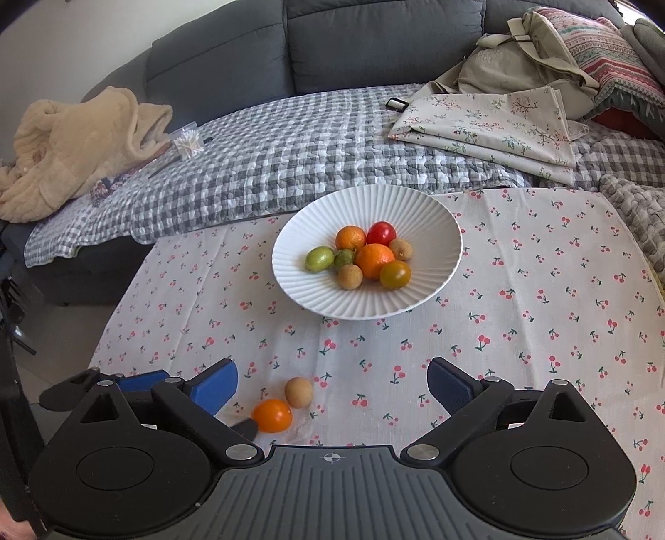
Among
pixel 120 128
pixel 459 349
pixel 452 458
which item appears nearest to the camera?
pixel 452 458

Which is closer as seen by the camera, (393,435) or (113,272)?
(393,435)

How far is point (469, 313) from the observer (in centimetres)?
29.6

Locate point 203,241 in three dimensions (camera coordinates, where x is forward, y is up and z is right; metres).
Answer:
(0.499, 0.079, -0.223)

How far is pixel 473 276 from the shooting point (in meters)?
0.323

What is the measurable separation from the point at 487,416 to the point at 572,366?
9.78 inches

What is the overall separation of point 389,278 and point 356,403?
124 millimetres

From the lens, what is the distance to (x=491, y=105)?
0.457 meters

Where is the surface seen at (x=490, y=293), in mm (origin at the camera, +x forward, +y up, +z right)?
(303, -7, 169)

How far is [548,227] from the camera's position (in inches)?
12.92

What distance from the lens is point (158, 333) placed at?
15.17 inches

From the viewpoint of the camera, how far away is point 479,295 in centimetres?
30.7

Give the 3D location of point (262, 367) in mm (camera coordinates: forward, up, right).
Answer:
(315, -85, -75)

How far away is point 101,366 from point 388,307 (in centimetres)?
43.4

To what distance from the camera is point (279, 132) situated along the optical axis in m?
0.578

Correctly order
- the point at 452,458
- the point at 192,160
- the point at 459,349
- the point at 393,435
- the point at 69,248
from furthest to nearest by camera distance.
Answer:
the point at 69,248 > the point at 192,160 > the point at 459,349 > the point at 393,435 > the point at 452,458

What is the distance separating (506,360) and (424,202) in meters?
0.216

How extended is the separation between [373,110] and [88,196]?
1.027 meters

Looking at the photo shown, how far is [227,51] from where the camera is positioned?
745mm

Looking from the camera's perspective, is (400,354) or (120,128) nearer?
(400,354)

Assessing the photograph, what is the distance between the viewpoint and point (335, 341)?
316 mm

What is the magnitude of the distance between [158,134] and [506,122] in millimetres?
1037

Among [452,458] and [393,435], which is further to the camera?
[393,435]
